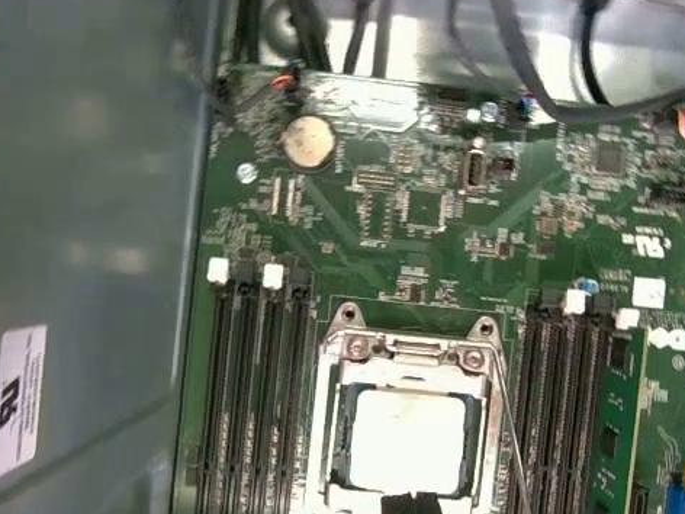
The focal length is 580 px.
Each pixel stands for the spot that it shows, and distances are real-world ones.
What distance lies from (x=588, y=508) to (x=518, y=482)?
0.096 feet

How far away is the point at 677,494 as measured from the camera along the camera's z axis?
0.712 ft

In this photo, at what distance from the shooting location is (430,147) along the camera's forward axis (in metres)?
0.234

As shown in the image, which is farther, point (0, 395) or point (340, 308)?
point (340, 308)

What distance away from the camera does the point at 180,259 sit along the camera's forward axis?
0.734 feet

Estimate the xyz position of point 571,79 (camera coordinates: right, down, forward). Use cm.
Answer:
(9.8, -7.7, 24.6)

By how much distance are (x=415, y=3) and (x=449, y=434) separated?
0.182 metres

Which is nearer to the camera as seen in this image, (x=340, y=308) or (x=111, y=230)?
(x=111, y=230)

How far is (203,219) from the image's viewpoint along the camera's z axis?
0.235 meters

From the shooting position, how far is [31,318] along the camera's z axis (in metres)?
0.126

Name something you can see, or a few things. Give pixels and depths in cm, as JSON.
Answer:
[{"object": "thin socket lever", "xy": [515, 449], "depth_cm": 22.3}, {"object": "grey case wall", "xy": [79, 227], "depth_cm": 14.4}, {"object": "cpu", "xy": [404, 437], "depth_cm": 22.0}]

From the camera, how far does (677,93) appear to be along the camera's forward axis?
22.2 cm

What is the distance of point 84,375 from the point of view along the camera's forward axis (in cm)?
15.2

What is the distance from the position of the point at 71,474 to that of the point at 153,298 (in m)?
0.065

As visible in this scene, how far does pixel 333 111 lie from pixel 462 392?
0.406 feet

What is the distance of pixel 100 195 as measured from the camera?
15.4cm

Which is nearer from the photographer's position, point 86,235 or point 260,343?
point 86,235

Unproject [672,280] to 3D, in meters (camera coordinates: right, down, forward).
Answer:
(0.137, 0.010, 0.229)
